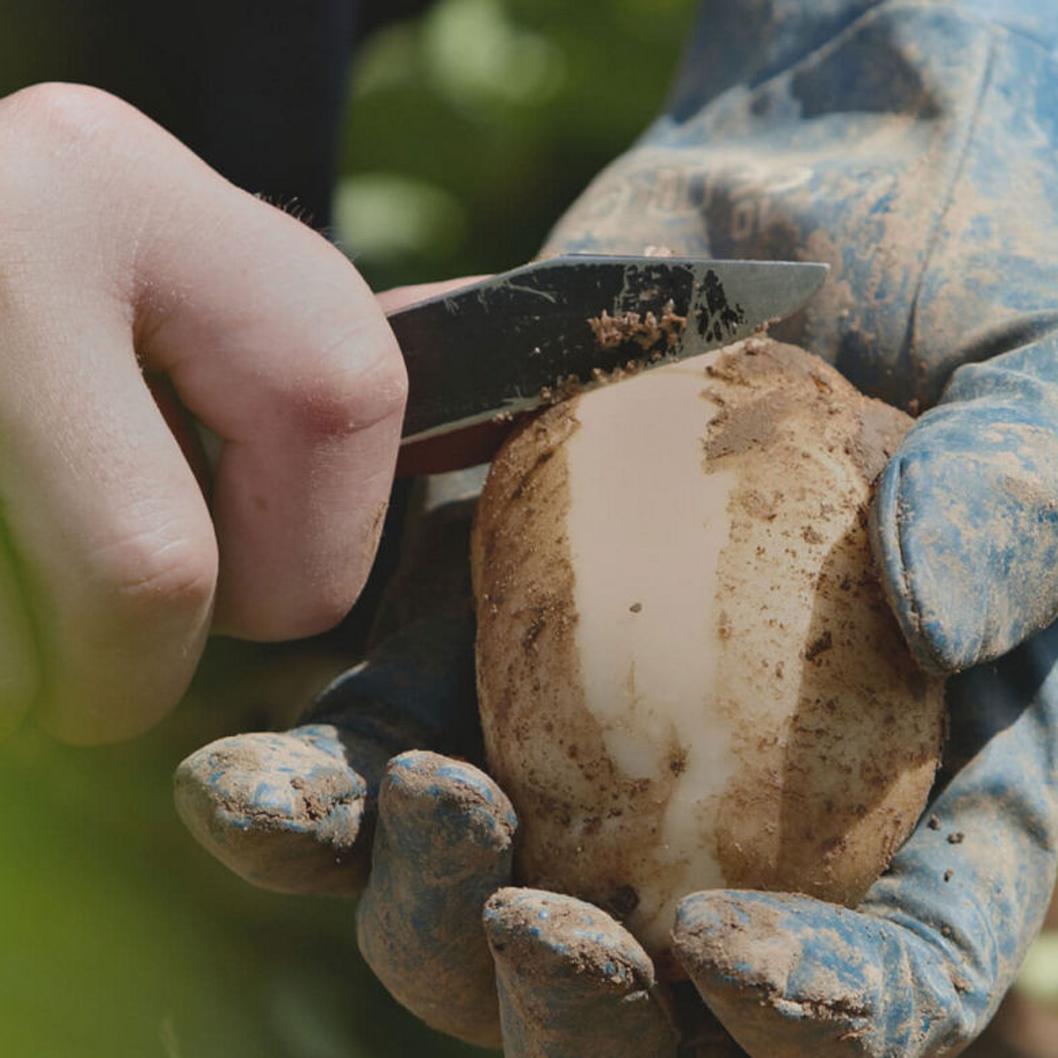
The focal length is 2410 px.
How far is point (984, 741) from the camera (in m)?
0.396
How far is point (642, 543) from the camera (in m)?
0.384
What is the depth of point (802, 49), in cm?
47.2
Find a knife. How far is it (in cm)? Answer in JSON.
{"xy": [578, 327], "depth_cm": 39.6}
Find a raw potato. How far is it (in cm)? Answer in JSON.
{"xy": [699, 638], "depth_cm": 37.6}
